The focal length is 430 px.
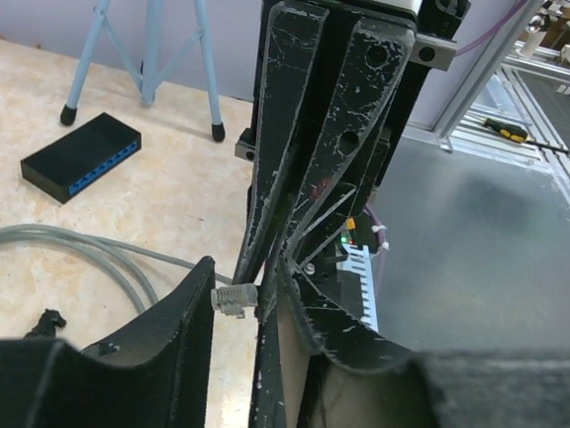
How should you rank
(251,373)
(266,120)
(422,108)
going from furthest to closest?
(422,108) → (251,373) → (266,120)

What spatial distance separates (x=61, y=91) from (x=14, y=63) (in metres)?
0.10

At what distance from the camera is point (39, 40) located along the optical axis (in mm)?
728

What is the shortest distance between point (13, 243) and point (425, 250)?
0.51 m

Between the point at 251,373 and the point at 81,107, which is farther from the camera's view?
the point at 81,107

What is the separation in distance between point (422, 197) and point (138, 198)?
421 mm

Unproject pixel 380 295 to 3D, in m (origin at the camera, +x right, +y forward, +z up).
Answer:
(0.112, 0.521, -0.097)

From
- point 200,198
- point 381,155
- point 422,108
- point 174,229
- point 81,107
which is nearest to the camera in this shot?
point 381,155

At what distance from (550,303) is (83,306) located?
580mm

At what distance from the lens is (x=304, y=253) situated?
0.20 meters

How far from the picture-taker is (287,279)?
0.396 feet

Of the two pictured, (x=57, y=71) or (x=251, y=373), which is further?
(x=57, y=71)

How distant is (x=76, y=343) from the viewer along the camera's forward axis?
38.0 cm

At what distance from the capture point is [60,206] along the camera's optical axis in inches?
18.68

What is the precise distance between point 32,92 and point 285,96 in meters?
0.58

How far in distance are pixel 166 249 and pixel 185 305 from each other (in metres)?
0.40

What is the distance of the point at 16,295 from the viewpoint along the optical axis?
39.1 cm

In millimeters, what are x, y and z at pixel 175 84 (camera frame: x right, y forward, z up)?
(-184, 701, 216)

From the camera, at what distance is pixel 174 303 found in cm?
9.9

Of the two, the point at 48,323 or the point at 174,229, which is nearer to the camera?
the point at 48,323

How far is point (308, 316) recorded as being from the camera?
9.4 centimetres

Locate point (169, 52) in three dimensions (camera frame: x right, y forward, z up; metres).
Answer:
(-0.204, 0.736, 0.286)

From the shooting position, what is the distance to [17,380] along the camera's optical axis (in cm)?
3.1
